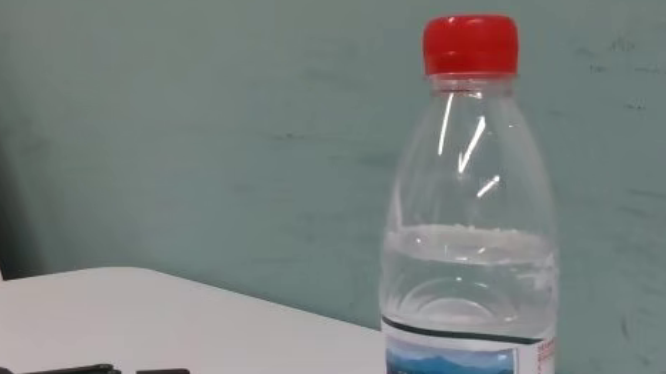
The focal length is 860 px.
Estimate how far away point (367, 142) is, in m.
0.72
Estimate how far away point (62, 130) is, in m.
1.06
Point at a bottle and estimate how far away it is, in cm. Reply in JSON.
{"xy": [469, 294], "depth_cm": 28.1}
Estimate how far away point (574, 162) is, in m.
0.59
